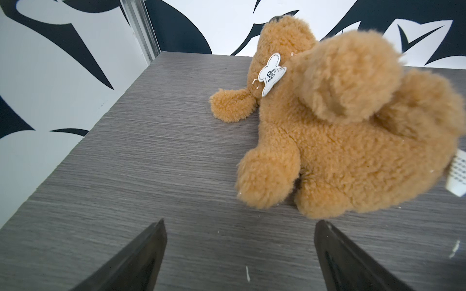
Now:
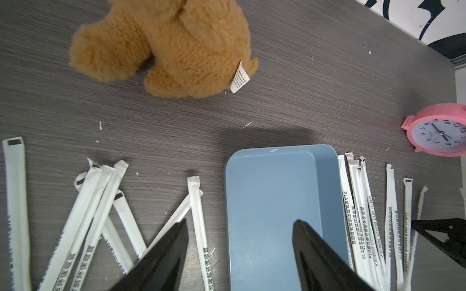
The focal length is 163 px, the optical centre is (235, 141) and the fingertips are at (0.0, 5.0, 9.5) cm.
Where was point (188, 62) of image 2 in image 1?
[379, 163]
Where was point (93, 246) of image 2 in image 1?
out of view
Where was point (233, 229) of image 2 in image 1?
out of view
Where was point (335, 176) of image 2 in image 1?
out of view
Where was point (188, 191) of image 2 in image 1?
out of view
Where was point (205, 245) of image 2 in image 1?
out of view
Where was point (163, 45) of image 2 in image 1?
[332, 152]
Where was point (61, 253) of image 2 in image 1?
out of view
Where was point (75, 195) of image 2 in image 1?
out of view
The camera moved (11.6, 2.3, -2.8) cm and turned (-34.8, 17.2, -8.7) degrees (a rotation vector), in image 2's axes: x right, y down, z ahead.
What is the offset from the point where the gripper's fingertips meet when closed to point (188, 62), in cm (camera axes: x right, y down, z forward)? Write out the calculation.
Match in image 1: (379, 163)
Lens distortion: small
Corrected for the turn = (379, 163) rotated by (34.8, -17.2, 8.7) degrees = (317, 80)
Parallax in x = 317 − 188 = 129 px
Pixels from centre = 317 − 235 = 82 px
Depth = (focal length × move right − pixels from centre × move ahead) / parallax = (163 × 11.6 − 82 × (-2.8)) / 129 = (1890.8 − (-229.6)) / 129 = 2120.4 / 129 = 16.4 cm
Right of the camera ≈ -4.7 cm
Down from the camera ≈ -7.4 cm
From the fingertips = (right, down, depth) − fingertips = (-4.7, -7.4, 16.4) − (0.0, 5.0, 9.5) = (-4.7, -12.4, 6.9) cm
Would the fingertips close on that exact spot? no
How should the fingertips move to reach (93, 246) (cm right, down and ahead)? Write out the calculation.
Match in image 1: out of view, so can't triangulate
Depth by eye ≈ 17.2 cm
Right of the camera ≈ -15.1 cm
Down from the camera ≈ 10.4 cm
From the fingertips = (right, down, depth) − fingertips = (-15.1, 10.4, 17.2) − (0.0, 5.0, 9.5) = (-15.1, 5.4, 7.7) cm
Would the fingertips close on that exact spot? no
